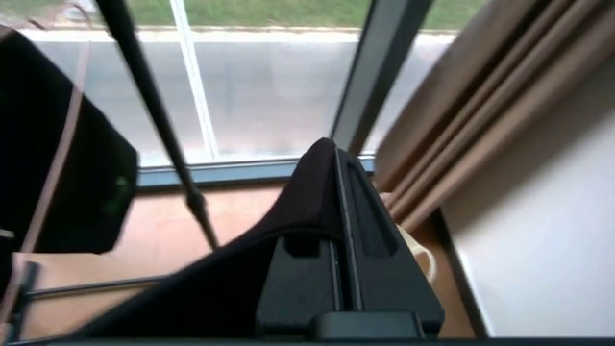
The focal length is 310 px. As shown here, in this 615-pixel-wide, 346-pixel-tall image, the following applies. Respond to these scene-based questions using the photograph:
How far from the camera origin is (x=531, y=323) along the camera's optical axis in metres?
1.01

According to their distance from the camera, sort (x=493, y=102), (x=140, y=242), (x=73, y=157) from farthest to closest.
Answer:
(x=140, y=242)
(x=493, y=102)
(x=73, y=157)

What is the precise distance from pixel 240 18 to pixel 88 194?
0.68 meters

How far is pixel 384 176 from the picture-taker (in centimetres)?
143.9

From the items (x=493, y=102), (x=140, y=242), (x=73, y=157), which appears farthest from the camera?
(x=140, y=242)

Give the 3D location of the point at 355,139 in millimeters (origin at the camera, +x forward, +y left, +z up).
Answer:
(1193, -178, 129)

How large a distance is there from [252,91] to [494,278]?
1.16 m

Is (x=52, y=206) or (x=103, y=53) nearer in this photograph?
(x=52, y=206)

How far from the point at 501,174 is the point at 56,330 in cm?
169.2

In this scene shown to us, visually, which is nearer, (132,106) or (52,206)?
(52,206)

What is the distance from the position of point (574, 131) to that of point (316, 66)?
81.1cm

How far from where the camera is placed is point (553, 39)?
731 mm

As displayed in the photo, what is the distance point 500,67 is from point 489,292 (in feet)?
2.76

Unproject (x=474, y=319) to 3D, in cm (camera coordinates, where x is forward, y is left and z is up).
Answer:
(126.4, -67.2, -59.1)

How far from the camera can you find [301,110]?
135.4cm

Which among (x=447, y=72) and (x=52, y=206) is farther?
(x=447, y=72)

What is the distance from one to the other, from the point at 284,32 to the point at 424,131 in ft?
1.90

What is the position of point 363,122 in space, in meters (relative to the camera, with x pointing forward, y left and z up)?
(1.105, -0.195, 0.181)

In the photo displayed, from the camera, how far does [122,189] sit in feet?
2.35

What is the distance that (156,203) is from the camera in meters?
1.42

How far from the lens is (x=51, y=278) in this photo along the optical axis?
3.955 feet

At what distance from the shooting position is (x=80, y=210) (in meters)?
0.61

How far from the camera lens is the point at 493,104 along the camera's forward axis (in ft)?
2.84
